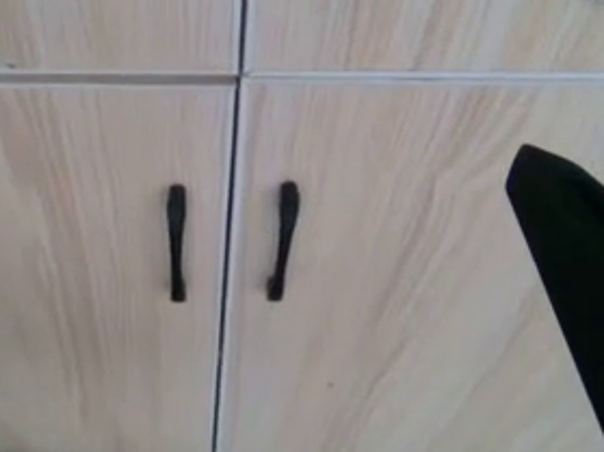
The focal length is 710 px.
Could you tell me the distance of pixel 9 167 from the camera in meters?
0.441

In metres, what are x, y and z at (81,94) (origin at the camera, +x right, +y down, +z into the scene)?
(-0.126, -0.075, 0.395)

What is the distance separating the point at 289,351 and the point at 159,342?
128 mm

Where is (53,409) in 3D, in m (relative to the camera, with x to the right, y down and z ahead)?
(-0.290, 0.215, 0.809)

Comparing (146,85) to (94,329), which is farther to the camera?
(94,329)

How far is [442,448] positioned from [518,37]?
0.694 meters

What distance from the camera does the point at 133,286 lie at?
0.583 m

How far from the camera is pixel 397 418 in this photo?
2.915 ft

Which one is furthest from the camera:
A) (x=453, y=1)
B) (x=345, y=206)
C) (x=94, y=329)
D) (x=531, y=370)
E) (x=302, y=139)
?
(x=531, y=370)

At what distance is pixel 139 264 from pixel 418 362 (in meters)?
0.332

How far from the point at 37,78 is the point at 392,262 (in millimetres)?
323

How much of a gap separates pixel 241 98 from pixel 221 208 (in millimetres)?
112

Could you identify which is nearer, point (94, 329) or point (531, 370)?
point (94, 329)

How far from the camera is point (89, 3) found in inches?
13.51

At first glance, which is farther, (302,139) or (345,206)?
(345,206)

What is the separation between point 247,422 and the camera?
86.7cm

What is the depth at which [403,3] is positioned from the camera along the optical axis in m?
0.369

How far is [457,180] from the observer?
508mm

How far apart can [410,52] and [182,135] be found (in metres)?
0.141

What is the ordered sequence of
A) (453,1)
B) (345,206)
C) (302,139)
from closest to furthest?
(453,1), (302,139), (345,206)

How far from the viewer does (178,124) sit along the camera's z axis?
42.5cm

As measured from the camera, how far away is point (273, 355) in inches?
28.36

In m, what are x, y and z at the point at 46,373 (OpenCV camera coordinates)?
(-0.268, 0.156, 0.729)
